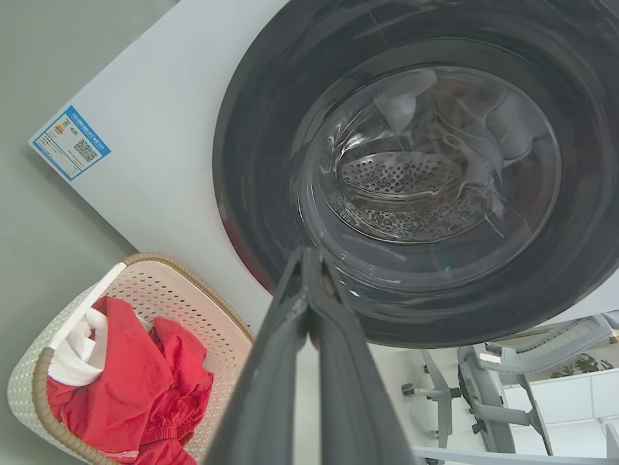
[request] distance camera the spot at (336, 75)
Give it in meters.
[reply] 0.310m
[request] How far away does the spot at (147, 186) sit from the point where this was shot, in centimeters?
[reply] 42.8cm
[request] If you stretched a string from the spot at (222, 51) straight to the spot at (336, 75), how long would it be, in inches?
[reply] 4.7in
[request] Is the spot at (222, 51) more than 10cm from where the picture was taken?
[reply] yes
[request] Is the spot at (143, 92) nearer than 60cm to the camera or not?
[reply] yes
